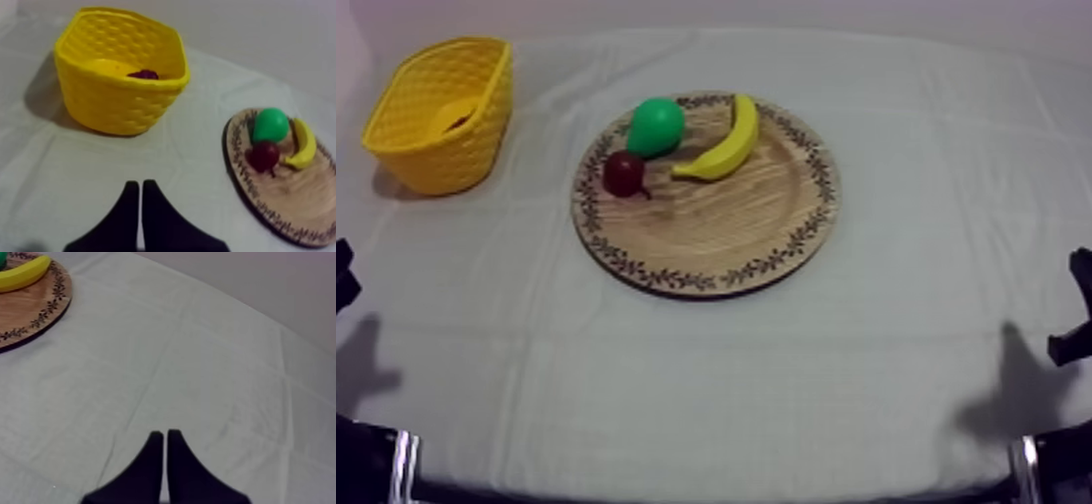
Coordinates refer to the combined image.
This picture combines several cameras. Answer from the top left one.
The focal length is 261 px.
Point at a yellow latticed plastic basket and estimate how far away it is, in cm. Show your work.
Pixel: (111, 100)
Endpoints: (54, 46), (177, 97)
Size in pixels = √((177 − 54)² + (97 − 46)²) = 133 px
True size ≈ 17.9 cm
Depth = focal length × true size / size in pixels = 261 × 17.9 / 133 = 35.1 cm
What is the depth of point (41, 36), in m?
0.564
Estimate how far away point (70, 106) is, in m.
0.368
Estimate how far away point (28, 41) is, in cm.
54.0
